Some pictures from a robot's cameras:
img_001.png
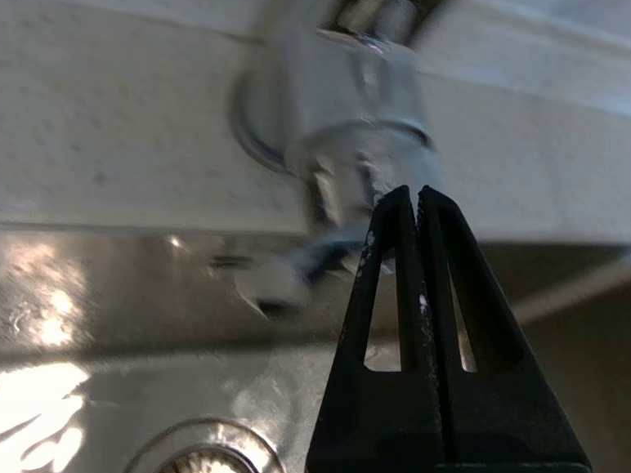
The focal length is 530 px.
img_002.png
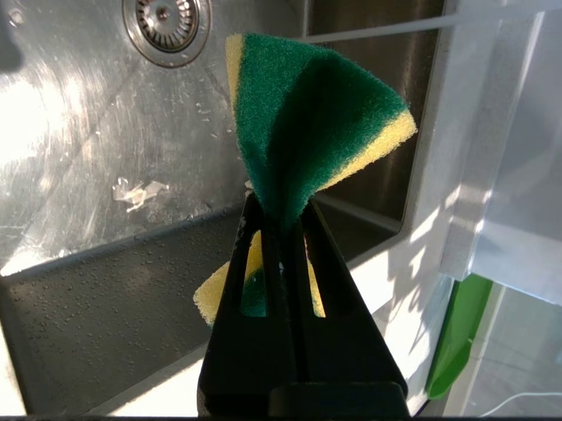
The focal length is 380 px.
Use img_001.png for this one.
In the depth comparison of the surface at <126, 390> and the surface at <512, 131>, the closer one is the surface at <512, 131>.
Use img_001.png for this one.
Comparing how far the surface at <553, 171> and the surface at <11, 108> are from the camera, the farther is the surface at <553, 171>.
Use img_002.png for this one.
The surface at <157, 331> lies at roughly 34.3 centimeters from the camera.
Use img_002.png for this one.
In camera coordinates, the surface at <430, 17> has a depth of 47.9 centimeters.
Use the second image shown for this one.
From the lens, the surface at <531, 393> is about 109.5 centimeters away.
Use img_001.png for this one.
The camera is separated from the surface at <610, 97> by 36.3 centimeters.
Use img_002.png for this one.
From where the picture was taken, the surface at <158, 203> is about 48.1 centimeters away.
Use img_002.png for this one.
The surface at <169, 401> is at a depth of 29.8 centimeters.
